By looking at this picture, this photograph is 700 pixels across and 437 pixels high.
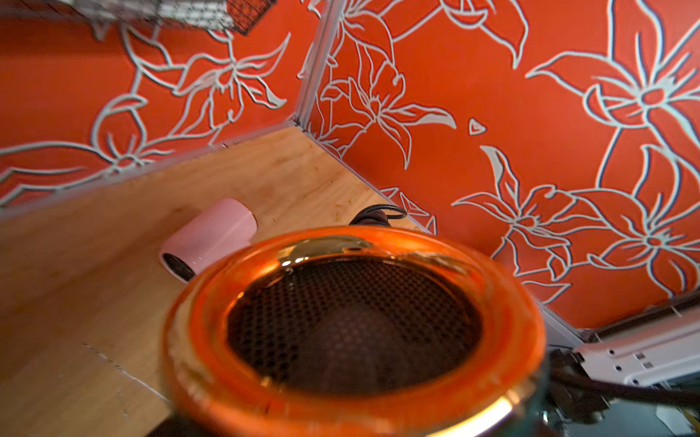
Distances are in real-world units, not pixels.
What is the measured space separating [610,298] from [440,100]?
62.4 cm

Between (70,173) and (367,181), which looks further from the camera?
(367,181)

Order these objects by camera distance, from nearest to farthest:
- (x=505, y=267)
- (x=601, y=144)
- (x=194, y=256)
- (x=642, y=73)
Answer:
(x=194, y=256) < (x=642, y=73) < (x=601, y=144) < (x=505, y=267)

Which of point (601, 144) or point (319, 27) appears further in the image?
point (319, 27)

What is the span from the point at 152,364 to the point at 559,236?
2.650ft

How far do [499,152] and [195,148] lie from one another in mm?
685

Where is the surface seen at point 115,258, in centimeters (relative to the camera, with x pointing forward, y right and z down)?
(32.8, -32.0, 6.0)

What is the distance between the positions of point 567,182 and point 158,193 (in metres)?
0.82

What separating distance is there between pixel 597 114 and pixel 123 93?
82.1 centimetres

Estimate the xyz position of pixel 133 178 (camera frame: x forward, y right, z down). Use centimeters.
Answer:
(40.9, -36.9, -5.1)

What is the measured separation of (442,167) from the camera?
65.8cm

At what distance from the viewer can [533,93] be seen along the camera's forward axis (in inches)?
20.01

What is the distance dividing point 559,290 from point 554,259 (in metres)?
0.10

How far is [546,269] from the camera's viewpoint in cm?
65.0

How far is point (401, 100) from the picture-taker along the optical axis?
0.63 meters

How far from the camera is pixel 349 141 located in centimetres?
75.3

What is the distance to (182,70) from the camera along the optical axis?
40.9cm

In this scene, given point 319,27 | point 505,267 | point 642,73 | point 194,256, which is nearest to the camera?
point 194,256

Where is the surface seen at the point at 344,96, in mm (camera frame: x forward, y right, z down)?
(697, -27, -307)

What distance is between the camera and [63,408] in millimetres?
234

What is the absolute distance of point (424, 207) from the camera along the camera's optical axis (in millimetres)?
735

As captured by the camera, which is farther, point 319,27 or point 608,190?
point 319,27

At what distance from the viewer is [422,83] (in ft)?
1.95
